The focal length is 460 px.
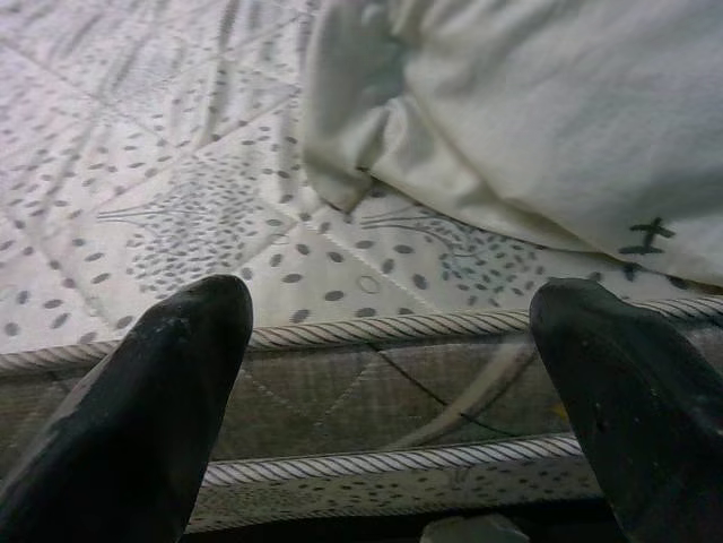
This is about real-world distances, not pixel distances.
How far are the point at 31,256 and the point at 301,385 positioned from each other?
165 mm

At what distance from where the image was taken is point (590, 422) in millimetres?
78

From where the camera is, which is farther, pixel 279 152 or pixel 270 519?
pixel 270 519

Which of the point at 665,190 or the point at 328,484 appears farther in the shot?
the point at 328,484

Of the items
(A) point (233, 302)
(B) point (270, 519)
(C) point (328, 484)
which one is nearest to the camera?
(A) point (233, 302)

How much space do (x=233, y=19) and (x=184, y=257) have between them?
29.9cm

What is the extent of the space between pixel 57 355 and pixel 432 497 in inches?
8.99

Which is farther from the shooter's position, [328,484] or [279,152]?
[279,152]

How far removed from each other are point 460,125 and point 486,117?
0.014 meters

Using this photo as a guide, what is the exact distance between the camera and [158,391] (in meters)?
0.062

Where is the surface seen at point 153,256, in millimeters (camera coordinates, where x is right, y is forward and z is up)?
(-108, 233, 8)

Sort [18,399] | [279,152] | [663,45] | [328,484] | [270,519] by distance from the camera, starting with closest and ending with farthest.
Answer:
[663,45] < [18,399] < [328,484] < [279,152] < [270,519]

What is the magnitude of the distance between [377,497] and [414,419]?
0.343 ft

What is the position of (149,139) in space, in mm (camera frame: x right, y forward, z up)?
(-142, 302, 87)

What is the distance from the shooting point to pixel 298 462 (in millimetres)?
223

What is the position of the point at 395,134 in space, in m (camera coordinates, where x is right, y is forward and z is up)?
(0.016, 0.235, 0.071)

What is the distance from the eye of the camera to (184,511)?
7.2 centimetres

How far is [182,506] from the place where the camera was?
0.071 m

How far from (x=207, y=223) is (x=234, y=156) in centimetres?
5.8

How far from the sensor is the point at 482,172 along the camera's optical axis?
0.209 m

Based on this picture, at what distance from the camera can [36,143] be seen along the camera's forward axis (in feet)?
1.021

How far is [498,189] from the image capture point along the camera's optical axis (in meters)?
0.206

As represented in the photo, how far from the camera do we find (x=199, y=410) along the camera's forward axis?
7.5 centimetres
